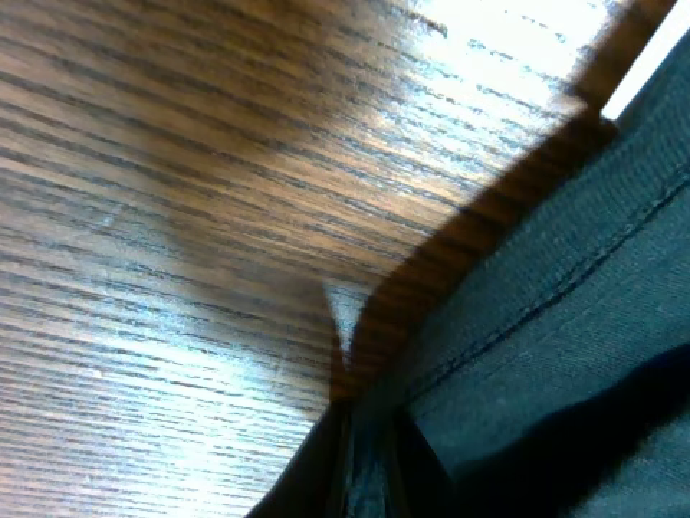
At what distance from the camera does the surface at (232, 215) appear? 2.8 inches
Give the 3D distance separating the surface at (449, 222) and the surface at (531, 143). 0.7 inches
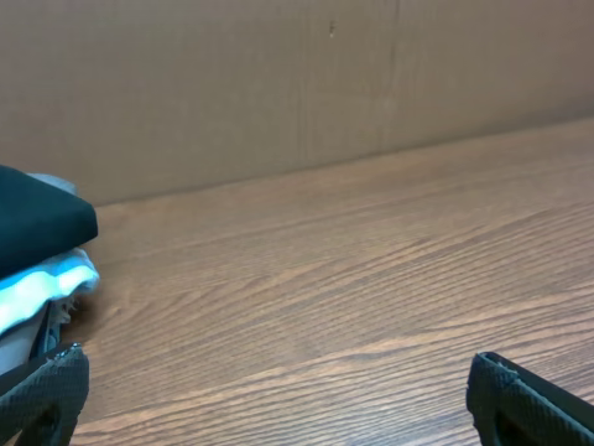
At what distance from the camera does the surface at (189, 179) appear? 23.8 inches
Give the 3D distance separating the surface at (390, 243) and the surface at (527, 31). 18.7 inches
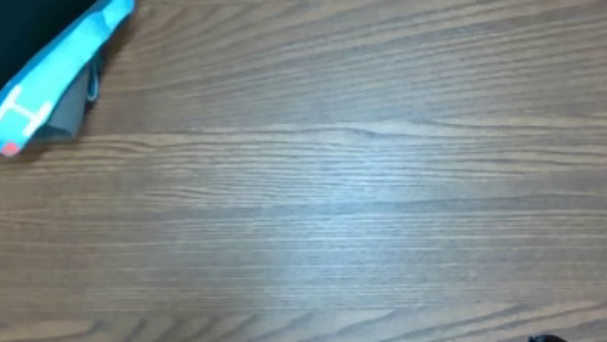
At what distance from the camera does the surface at (285, 177) appear? 19.8 inches
Give the 3D distance separating the surface at (316, 18) and the surface at (285, 177). 6.1 inches
